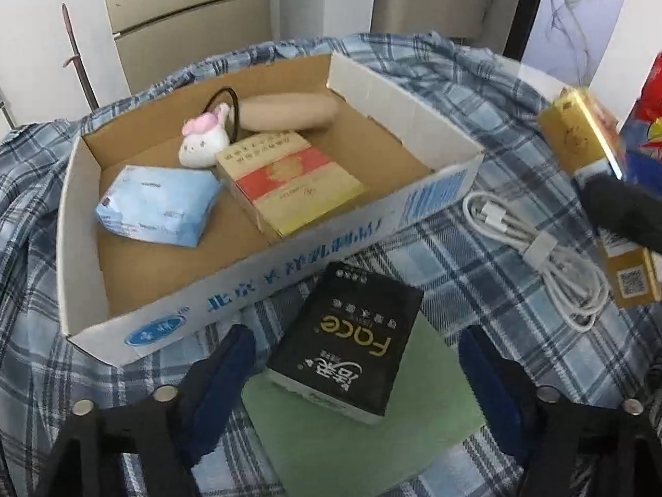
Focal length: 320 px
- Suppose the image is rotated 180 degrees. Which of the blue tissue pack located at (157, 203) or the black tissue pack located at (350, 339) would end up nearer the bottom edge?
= the blue tissue pack
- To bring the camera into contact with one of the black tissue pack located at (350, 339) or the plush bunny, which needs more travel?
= the plush bunny
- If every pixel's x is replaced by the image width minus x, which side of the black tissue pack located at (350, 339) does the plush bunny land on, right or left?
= right
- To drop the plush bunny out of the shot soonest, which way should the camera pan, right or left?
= right
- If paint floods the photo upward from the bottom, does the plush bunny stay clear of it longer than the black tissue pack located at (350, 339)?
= yes
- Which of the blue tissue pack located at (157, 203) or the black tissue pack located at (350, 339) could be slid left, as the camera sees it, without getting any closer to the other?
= the blue tissue pack
